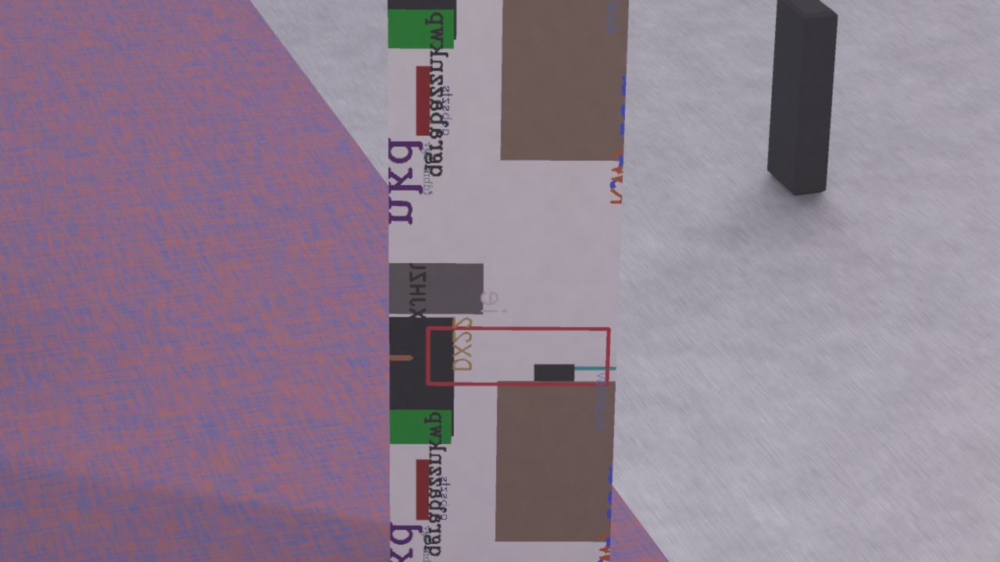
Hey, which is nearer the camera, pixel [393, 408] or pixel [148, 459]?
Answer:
pixel [393, 408]
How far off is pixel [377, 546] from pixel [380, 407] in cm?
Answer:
9.9
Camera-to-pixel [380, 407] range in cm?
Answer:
98.7
